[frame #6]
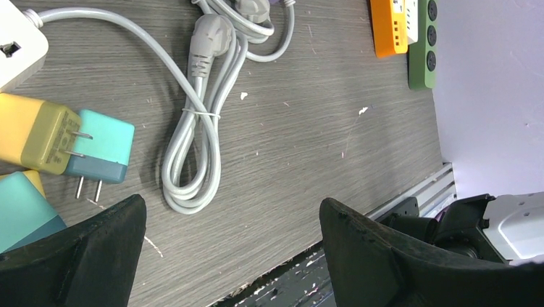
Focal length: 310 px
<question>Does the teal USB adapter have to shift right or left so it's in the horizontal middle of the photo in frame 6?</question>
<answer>right</answer>
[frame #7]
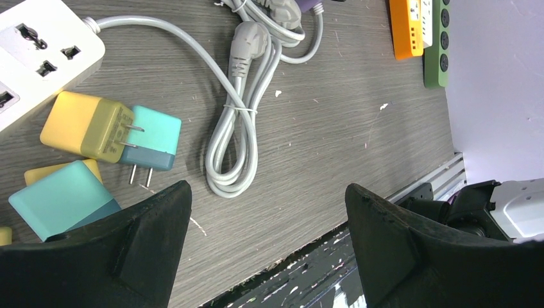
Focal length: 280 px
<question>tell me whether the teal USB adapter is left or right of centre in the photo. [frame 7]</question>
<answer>left</answer>
